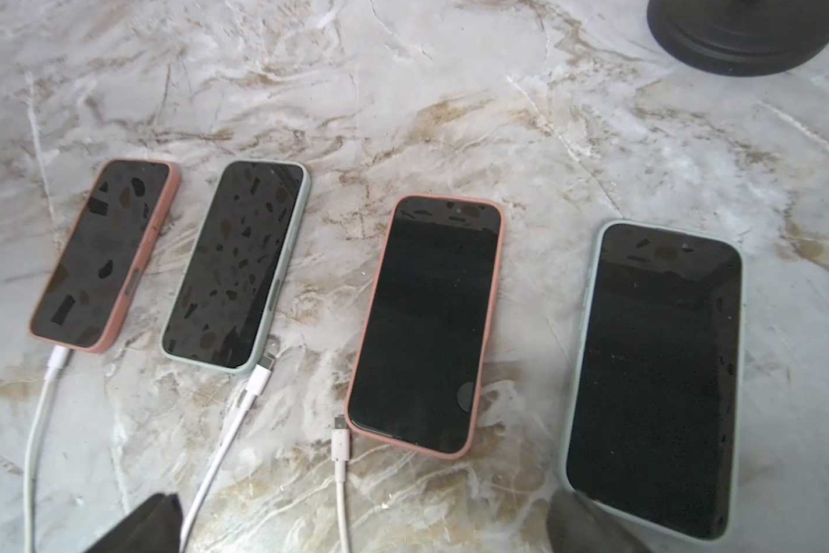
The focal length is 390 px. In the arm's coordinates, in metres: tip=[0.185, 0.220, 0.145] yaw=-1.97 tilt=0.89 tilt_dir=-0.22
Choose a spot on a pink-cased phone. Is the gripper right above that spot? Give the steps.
Pink-cased phone: at (442, 455)
Going straight down, the gripper lands at: (424, 488)
Offset right in the image ≈ 0.012 m
Offset up in the image ≈ 0.016 m
Image right, in the arm's axes = (cos(yaw), sin(yaw)) = (cos(-1.97), sin(-1.97)) = (-0.389, -0.921)
Image up, in the arm's axes = (-sin(yaw), cos(yaw)) = (0.921, -0.389)
Move = offset right · image right + offset up · image up = 0.012 · (-0.389, -0.921) + 0.016 · (0.921, -0.389) = (0.010, -0.017) m
Goal = tip + move = (0.185, 0.220) + (0.010, -0.017) = (0.195, 0.203) m
Distance to move = √(0.010² + (-0.017)²) = 0.01972 m
Lined up (within 0.02 m)? 0.01972 < 0.02, so yes
